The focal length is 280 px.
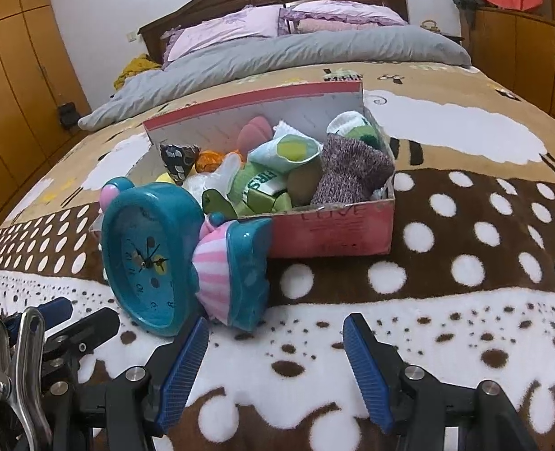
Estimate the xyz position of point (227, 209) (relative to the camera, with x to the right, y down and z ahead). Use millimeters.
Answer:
(-32, -10, 177)

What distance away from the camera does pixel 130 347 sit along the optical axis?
17.9 cm

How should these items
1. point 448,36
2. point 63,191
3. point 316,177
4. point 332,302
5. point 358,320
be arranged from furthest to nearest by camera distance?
point 448,36 → point 63,191 → point 316,177 → point 332,302 → point 358,320

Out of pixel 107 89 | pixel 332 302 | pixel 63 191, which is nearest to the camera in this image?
pixel 332 302

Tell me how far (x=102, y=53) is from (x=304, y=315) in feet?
9.614

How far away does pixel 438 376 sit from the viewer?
0.121m

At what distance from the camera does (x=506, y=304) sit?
0.444 feet

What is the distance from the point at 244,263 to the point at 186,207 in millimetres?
52

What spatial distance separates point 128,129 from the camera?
2.558 ft

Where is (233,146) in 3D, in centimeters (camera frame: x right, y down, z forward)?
(-5.5, -10.0, 33.8)

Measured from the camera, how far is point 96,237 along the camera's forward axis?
0.236m

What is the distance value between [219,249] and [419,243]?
0.495ft

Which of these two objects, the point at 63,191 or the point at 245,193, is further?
the point at 63,191

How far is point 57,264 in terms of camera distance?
0.295 meters

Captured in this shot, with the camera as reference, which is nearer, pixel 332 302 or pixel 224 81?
pixel 332 302

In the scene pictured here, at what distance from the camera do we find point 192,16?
1.658 m

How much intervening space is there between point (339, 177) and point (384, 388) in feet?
0.492

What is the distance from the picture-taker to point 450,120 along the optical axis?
358 millimetres

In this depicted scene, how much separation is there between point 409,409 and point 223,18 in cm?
183.7

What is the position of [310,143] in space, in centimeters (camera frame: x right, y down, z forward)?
(2.7, -6.8, 22.2)

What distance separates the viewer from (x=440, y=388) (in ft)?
0.200

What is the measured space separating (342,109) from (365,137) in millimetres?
71

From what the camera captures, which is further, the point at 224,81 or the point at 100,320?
the point at 224,81
